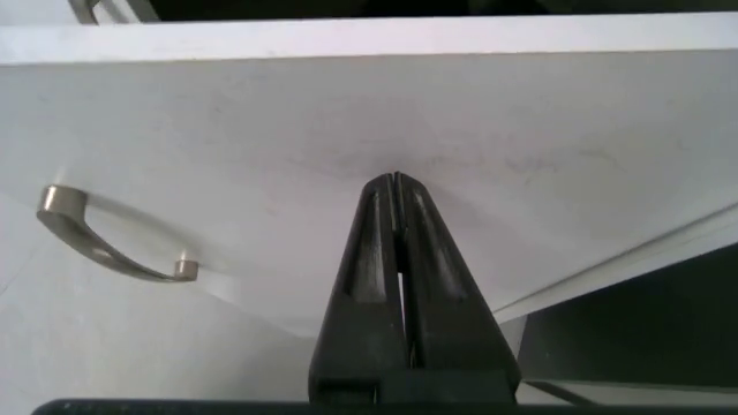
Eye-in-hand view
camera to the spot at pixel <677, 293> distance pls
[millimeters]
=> 429 mm.
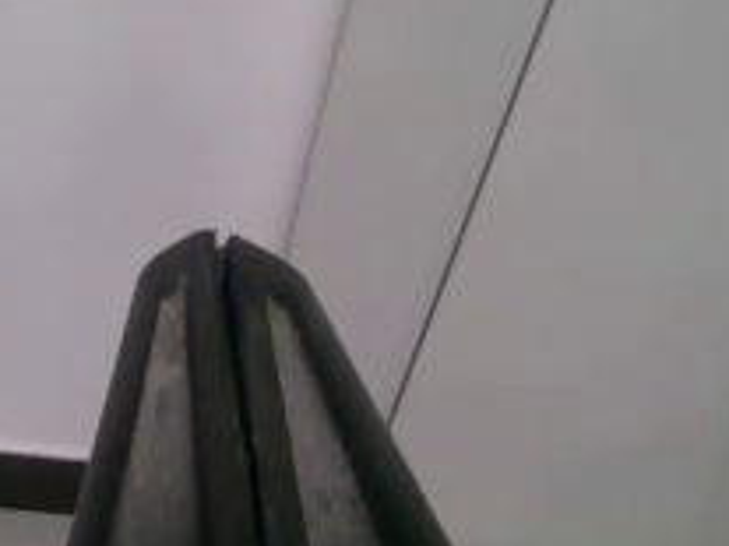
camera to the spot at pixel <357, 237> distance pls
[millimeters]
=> 630 mm.
